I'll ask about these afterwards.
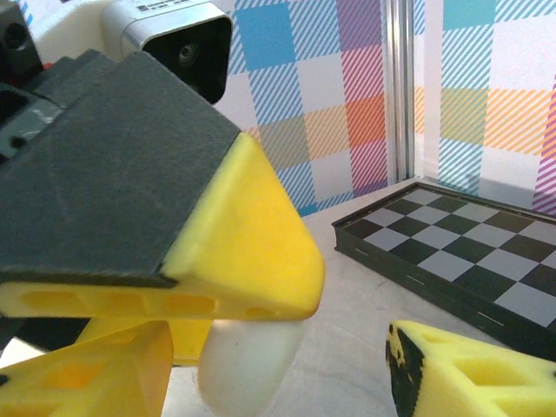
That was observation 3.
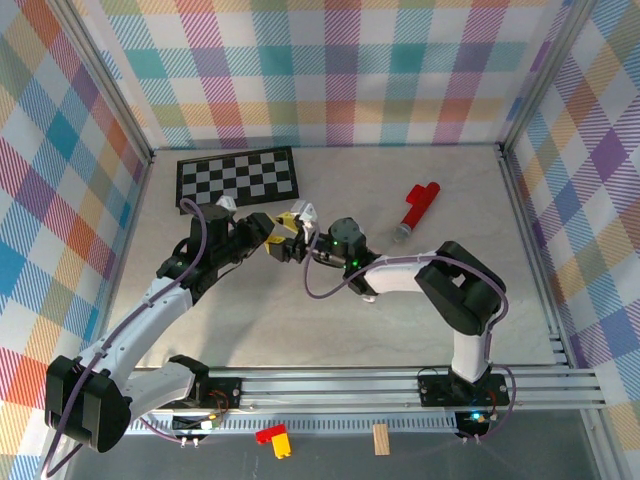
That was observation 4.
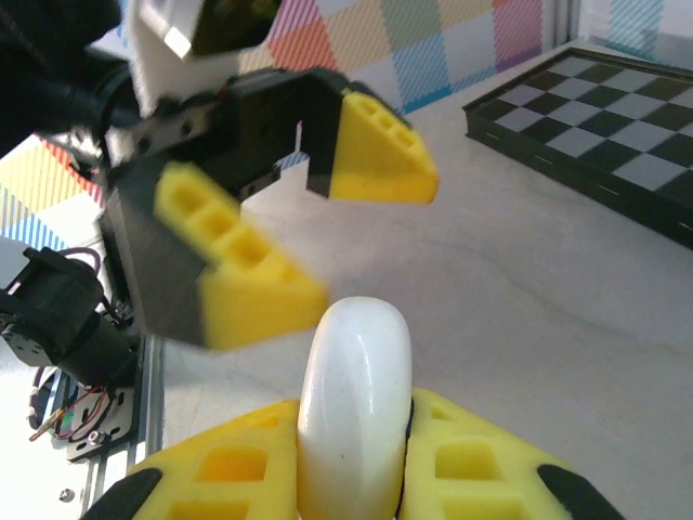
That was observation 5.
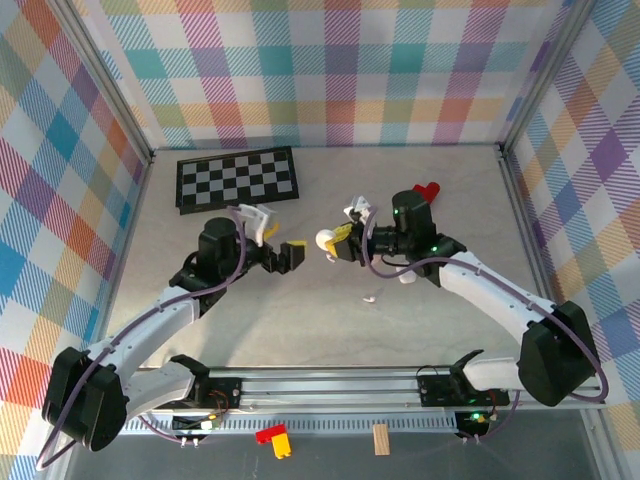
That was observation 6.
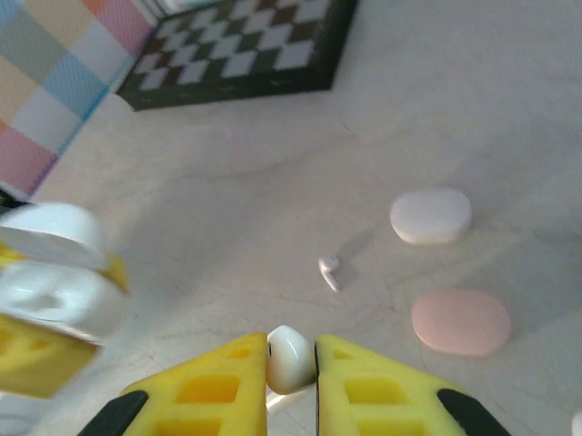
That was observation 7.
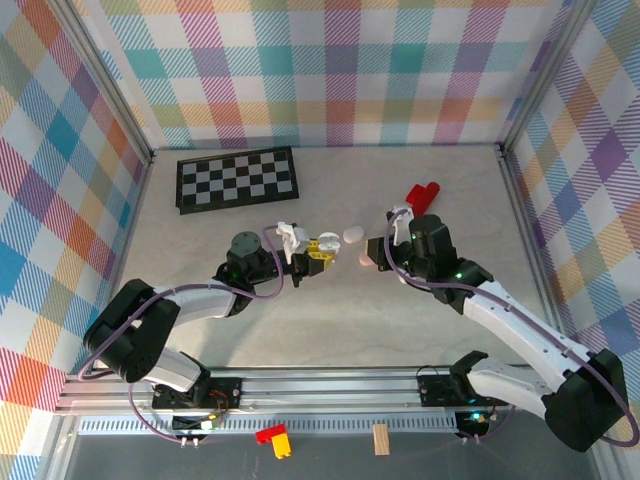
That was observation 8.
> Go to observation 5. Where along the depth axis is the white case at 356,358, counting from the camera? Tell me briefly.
7.2 centimeters.
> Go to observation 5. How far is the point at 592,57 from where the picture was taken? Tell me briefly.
The point at 592,57 sits about 53.2 centimeters away.
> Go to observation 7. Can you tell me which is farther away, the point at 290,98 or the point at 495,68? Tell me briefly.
The farther one is the point at 290,98.
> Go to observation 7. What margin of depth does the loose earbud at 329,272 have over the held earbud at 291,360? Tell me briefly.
Looks like 22.4 centimeters.
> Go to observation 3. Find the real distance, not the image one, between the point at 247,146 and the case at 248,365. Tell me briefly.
About 5.0 centimeters apart.
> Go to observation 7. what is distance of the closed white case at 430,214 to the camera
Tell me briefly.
It's roughly 27.2 centimeters from the lens.
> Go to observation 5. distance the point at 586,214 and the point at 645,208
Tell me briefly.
My estimate is 5.2 centimeters.
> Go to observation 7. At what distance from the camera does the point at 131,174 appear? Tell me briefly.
51.1 centimeters, roughly.
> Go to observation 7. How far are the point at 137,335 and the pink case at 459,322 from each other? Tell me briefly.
Straight line: 30.6 centimeters.
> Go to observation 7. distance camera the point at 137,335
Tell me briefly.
That's 37.0 centimeters.
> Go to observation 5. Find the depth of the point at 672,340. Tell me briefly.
Maybe 30.8 centimeters.
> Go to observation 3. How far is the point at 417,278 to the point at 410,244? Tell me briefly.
My estimate is 4.6 centimeters.
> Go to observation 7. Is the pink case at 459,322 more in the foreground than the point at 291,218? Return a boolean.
True
